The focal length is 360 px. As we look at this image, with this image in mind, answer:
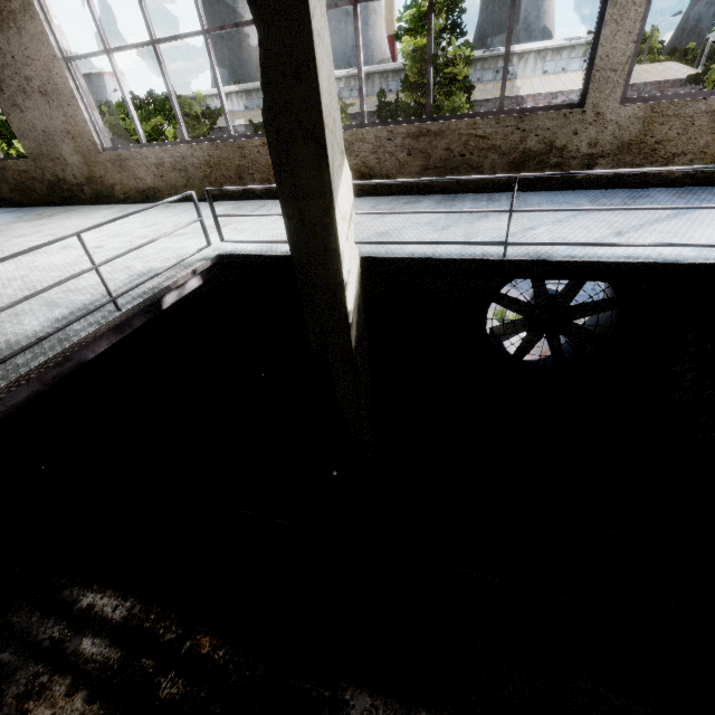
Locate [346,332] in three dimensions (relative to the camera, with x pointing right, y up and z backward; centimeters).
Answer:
(-10, 24, -345)

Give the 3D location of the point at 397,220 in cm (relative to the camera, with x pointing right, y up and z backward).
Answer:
(49, 170, -444)

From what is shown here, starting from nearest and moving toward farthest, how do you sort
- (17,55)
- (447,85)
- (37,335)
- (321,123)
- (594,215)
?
(321,123)
(37,335)
(594,215)
(17,55)
(447,85)

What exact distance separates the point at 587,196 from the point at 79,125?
8.38 meters

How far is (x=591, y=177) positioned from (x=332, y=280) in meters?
3.96

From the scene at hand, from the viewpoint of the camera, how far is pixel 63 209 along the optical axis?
24.1 ft

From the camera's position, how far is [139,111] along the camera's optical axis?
855 inches

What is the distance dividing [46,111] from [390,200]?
655 cm

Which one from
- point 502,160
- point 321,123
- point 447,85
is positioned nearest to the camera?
point 321,123

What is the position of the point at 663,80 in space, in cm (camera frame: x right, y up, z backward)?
(1597, 1445, -1869)

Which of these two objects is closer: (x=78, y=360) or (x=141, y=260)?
(x=78, y=360)

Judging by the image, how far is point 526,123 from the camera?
453 centimetres

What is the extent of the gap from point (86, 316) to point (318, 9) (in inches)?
112

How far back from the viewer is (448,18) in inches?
649

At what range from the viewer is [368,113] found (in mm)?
23469

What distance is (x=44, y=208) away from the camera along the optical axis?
7676 mm

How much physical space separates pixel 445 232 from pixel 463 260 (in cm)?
76

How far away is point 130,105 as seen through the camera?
237 inches

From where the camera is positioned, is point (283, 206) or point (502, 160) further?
point (502, 160)

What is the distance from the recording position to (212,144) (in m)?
5.89

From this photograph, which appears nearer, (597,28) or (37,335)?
(37,335)

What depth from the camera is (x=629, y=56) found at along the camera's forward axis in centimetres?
393

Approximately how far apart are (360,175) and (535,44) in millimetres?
48784
